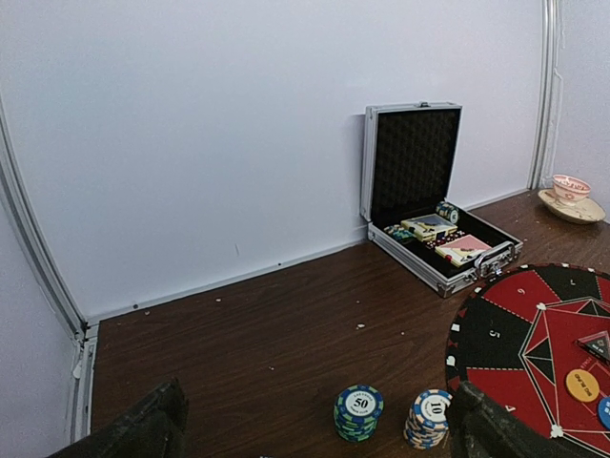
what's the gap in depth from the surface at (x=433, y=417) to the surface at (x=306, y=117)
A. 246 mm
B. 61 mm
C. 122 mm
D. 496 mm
A
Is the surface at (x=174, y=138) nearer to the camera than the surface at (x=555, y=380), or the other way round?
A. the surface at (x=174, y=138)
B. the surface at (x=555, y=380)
B
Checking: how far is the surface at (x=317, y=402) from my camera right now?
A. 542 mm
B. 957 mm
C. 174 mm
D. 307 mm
D
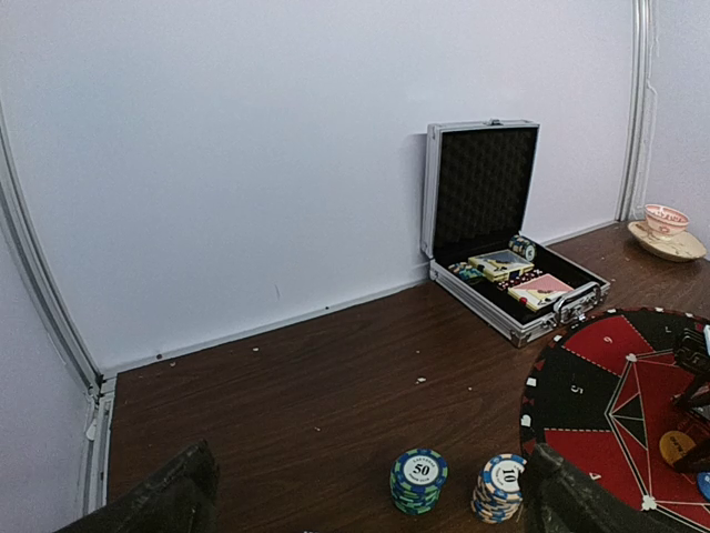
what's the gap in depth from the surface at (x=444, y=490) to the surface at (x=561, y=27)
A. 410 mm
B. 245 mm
B
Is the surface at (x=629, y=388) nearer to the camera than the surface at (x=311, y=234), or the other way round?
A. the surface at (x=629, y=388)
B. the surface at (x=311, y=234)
A
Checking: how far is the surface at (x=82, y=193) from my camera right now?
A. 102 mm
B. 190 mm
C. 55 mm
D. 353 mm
D
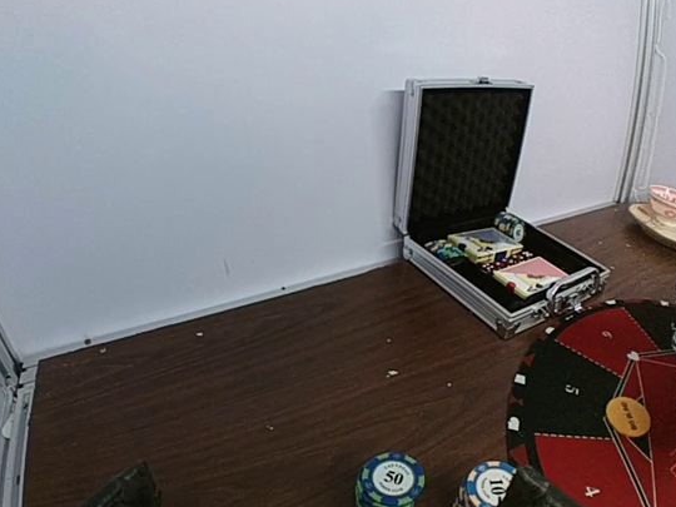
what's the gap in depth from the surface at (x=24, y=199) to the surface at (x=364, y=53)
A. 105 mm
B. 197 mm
A
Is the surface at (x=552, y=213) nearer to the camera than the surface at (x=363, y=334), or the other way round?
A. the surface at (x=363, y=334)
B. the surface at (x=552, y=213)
A
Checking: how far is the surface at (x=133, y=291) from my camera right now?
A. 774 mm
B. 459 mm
B
